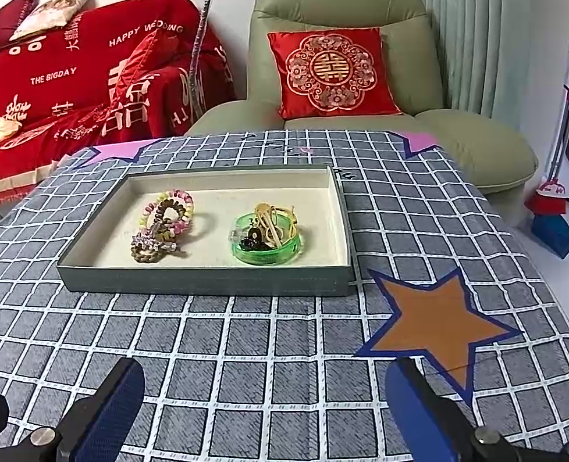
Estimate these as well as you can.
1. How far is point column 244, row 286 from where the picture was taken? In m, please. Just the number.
0.311
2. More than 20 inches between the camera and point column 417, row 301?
No.
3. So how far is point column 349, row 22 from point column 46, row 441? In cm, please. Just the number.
149.2
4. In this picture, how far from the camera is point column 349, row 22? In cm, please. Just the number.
122.6
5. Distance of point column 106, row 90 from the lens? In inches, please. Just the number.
58.6
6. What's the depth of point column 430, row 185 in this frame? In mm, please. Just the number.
504
